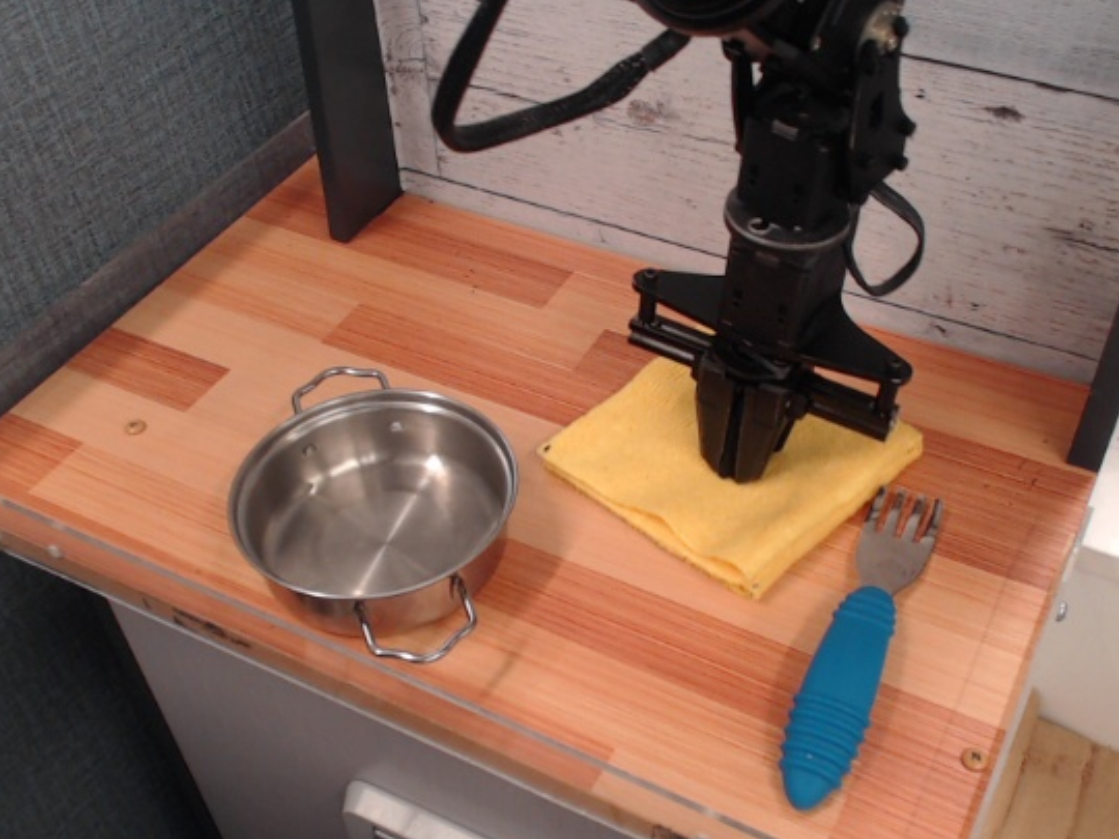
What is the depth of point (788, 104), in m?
0.382
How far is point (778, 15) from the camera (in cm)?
31.1
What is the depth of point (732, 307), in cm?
42.3
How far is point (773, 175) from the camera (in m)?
0.384
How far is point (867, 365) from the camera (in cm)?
41.9
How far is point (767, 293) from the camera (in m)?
0.412
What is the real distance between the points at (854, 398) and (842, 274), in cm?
4.5
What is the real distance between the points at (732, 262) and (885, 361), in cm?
6.2
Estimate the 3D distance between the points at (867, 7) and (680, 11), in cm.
7.1
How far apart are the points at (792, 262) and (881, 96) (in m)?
0.059
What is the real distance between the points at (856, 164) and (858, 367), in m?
0.074
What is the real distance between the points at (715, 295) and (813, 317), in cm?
3.6
